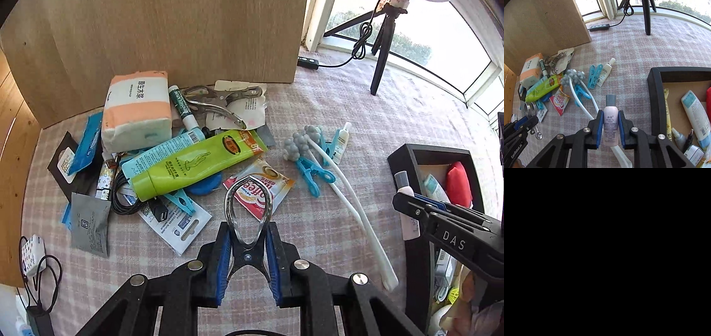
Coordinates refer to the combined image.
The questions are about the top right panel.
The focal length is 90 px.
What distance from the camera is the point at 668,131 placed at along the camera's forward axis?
117 millimetres

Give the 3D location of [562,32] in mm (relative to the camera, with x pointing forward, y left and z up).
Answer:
(205, 129, 148)

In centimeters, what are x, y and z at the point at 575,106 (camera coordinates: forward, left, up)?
(18.8, 7.2, -4.9)

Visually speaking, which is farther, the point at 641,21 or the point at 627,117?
the point at 641,21

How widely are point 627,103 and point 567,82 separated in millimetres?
124

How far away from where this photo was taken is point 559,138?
0.197 ft

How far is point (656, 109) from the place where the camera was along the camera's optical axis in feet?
0.380

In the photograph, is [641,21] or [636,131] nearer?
[636,131]

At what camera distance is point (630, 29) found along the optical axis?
0.747 feet

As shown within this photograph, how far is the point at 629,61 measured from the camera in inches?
7.58

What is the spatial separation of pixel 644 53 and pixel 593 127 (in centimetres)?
19.0

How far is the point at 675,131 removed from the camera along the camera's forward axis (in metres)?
0.110

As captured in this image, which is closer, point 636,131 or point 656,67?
point 636,131

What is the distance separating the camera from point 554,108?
0.201 m

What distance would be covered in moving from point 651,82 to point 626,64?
7.4 centimetres

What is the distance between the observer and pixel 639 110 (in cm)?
15.5

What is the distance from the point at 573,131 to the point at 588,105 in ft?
0.231
